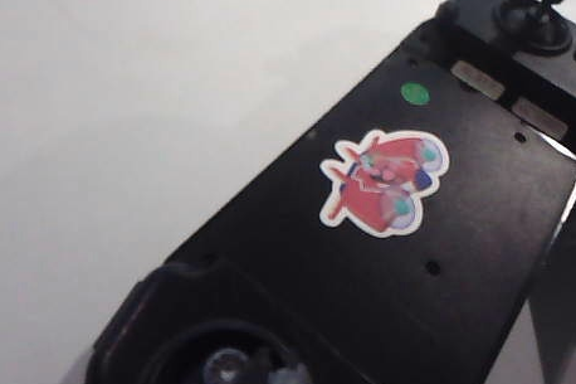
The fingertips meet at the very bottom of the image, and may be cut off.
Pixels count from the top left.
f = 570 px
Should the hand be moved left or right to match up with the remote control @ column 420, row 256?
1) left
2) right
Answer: 2
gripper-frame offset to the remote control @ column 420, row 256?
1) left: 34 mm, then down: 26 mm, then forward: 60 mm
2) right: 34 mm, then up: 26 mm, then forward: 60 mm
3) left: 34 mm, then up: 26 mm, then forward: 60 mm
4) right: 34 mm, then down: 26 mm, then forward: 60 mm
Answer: 4
